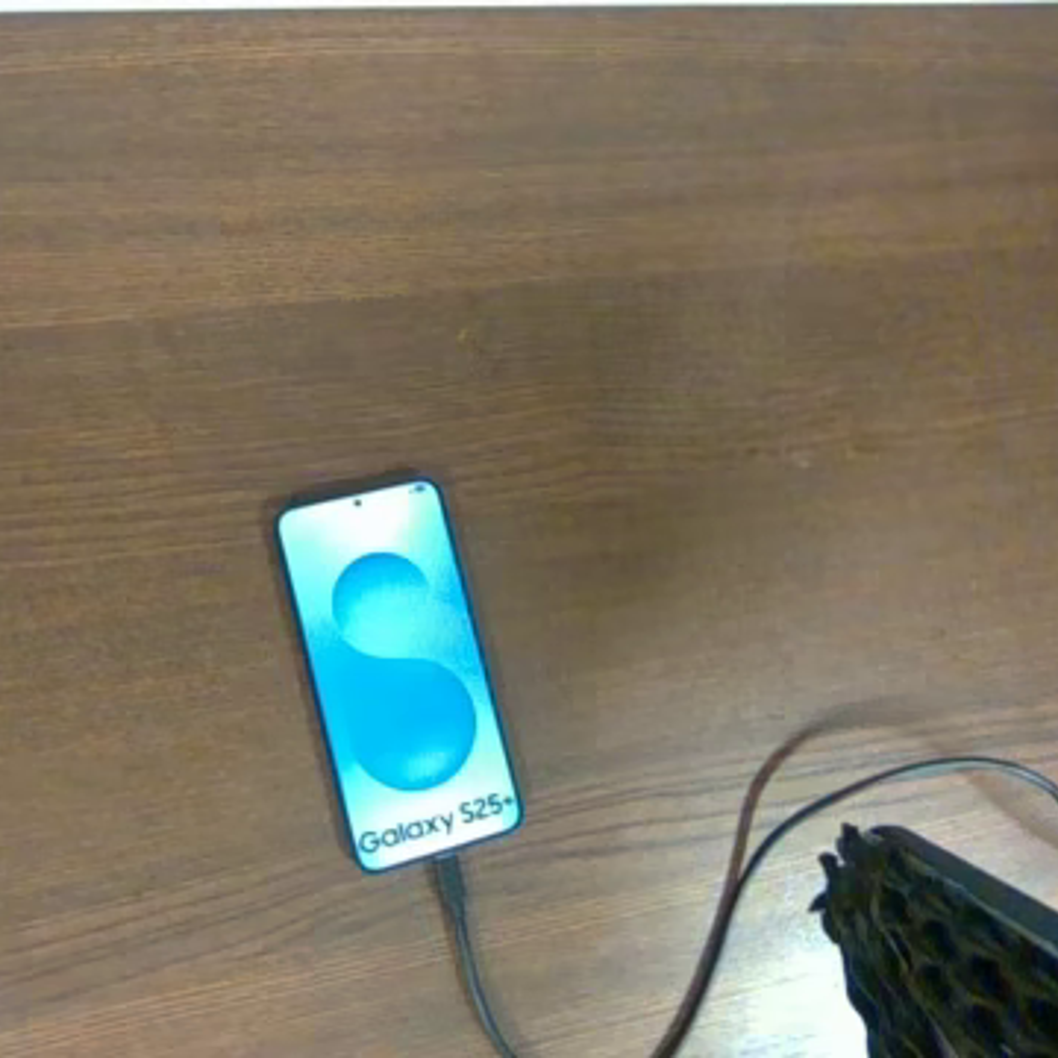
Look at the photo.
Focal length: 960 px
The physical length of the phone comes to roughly 156 mm.
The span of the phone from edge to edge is 74 mm.
